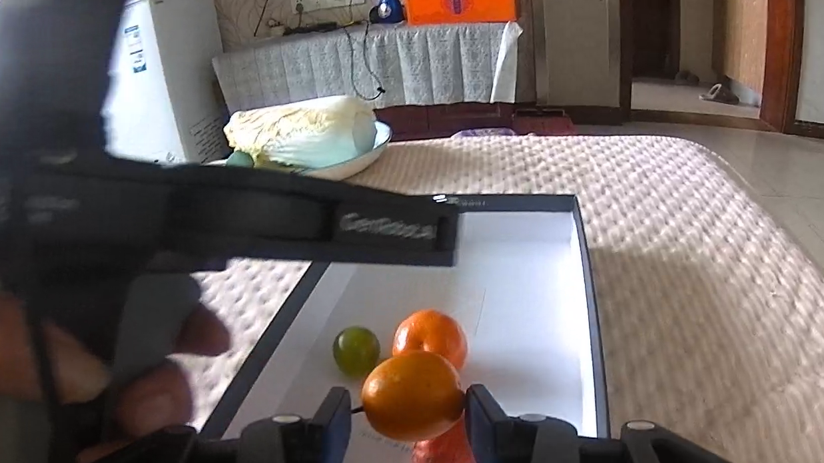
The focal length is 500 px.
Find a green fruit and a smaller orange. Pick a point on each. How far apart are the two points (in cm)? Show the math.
Green fruit: at (358, 350), depth ≈ 26.8 cm
Smaller orange: at (435, 332), depth ≈ 25.1 cm
Difference in the image plane ≈ 4.3 cm
Depth difference = 26.8 − 25.1 = 1.7 cm
Distance = √(difference in the image plane² + depth difference²) = √(4.3² + 1.7²) = 4.6 cm
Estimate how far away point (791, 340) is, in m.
0.247
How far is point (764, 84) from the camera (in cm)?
202.2
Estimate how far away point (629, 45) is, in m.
1.880
